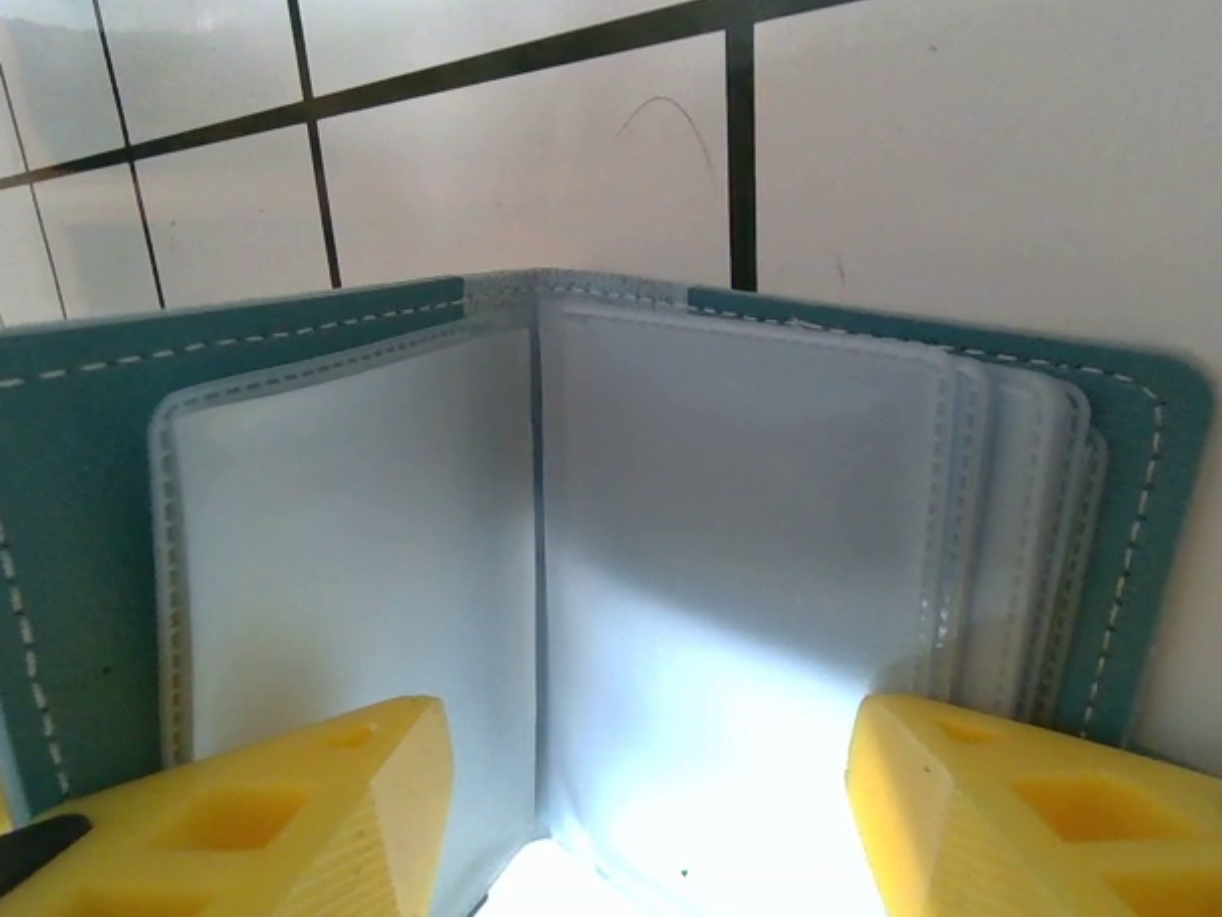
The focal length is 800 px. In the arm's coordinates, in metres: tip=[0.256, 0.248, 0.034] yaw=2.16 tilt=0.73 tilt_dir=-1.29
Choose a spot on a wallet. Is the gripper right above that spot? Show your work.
Wallet: pixel (650, 523)
Going straight down, the gripper lands at: (749, 669)
Offset right in the image ≈ -0.016 m
Offset up in the image ≈ 0.018 m
Image right, in the arm's axes = (cos(yaw), sin(yaw)) = (cos(2.16), sin(2.16)) = (-0.556, 0.831)
Image up, in the arm's axes = (-sin(yaw), cos(yaw)) = (-0.831, -0.556)
Move = offset right × image right + offset up × image up = -0.016 × (-0.556, 0.831) + 0.018 × (-0.831, -0.556) = (-0.006, -0.023) m
Target = tip + move = (0.256, 0.248) + (-0.006, -0.023) = (0.250, 0.225) m
Distance to move = √((-0.006)² + (-0.023)²) = 0.024 m
Lined up (within 0.02 m)? 0.024 ≥ 0.02, so no
